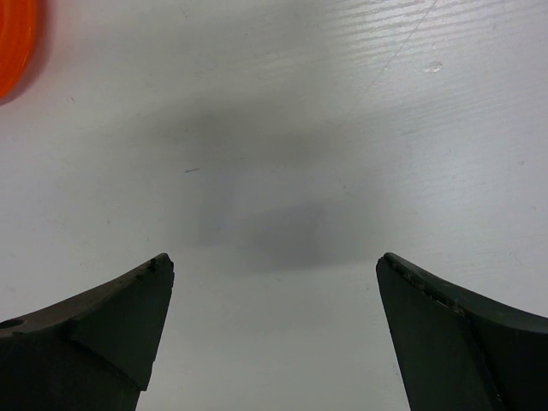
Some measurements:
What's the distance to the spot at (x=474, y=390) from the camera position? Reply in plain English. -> The range from the camera to the spot at (x=474, y=390) is 0.075 meters.
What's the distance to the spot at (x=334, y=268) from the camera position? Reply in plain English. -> The range from the camera to the spot at (x=334, y=268) is 0.235 meters.
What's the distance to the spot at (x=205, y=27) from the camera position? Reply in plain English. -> The range from the camera to the spot at (x=205, y=27) is 0.174 meters.
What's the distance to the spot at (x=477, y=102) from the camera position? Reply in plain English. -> The range from the camera to the spot at (x=477, y=102) is 0.177 meters.
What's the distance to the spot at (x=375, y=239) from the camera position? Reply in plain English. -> The range from the camera to the spot at (x=375, y=239) is 0.221 meters.
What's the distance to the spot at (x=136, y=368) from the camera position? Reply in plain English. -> The range from the camera to the spot at (x=136, y=368) is 0.109 meters.
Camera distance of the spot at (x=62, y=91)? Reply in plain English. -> From where the picture was taken, the spot at (x=62, y=91) is about 0.196 meters away.
